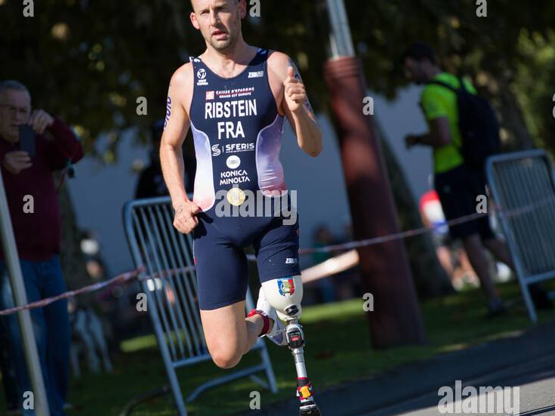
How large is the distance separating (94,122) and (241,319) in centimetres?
2438

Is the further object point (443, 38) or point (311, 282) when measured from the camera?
point (311, 282)

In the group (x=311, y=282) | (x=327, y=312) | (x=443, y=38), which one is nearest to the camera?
(x=443, y=38)

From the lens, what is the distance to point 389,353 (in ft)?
74.6

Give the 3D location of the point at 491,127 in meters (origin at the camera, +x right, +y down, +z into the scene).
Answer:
(1.92, -0.72, 25.29)

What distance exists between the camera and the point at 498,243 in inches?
1017

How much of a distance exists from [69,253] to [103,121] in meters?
4.26

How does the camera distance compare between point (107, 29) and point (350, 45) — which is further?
point (107, 29)

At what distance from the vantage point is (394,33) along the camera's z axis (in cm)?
3033

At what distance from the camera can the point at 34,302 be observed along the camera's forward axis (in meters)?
18.2

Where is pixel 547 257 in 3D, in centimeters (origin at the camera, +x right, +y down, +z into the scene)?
(246, 45, 2553)

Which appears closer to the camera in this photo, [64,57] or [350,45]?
[350,45]

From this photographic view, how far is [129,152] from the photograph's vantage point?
7793 cm

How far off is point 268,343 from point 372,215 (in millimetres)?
5693

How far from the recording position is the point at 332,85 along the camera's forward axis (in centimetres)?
2363

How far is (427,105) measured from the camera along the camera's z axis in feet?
83.2

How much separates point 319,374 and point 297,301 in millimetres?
7757

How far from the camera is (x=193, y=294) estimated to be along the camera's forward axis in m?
20.0

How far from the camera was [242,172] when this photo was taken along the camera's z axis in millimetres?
13135

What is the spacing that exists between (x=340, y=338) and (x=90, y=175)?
47.3 metres

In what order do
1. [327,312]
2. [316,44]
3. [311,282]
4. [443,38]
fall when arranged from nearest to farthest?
[443,38], [316,44], [327,312], [311,282]

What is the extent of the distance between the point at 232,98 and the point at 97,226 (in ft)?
210

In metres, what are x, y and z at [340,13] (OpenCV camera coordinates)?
(0.53, -1.61, 23.29)
